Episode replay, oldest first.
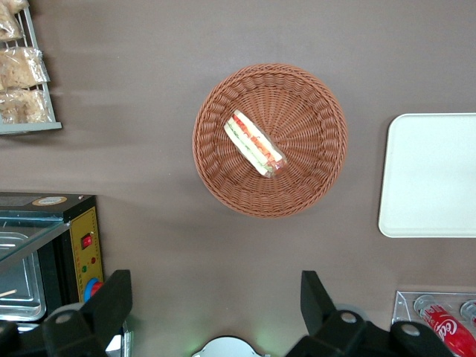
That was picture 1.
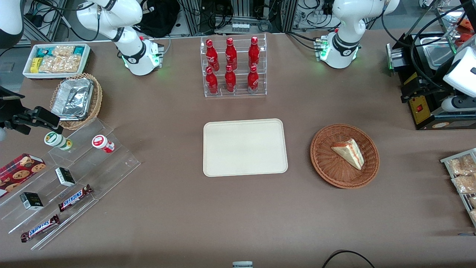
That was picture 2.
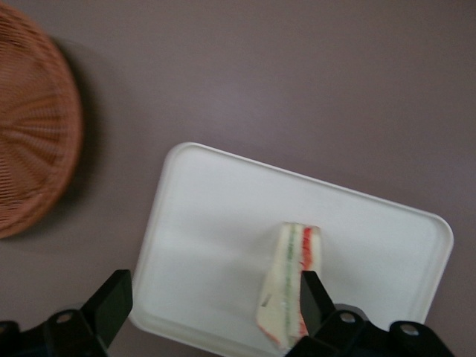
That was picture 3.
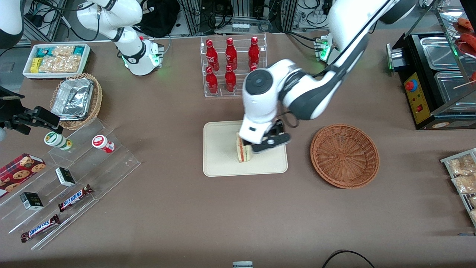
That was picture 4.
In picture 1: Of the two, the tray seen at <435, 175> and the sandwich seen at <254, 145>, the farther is the tray.
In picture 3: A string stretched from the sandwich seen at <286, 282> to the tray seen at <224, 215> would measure 116 mm.
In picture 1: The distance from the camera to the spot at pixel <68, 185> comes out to 641 mm.
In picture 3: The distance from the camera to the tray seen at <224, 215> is 383 mm.
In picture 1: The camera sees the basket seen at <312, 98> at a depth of 543 mm.
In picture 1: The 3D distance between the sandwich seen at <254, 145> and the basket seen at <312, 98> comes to 150 mm.
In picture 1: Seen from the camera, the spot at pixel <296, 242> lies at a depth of 651 mm.
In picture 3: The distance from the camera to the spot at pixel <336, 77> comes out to 363 mm.
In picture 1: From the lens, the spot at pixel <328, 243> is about 648 mm away.
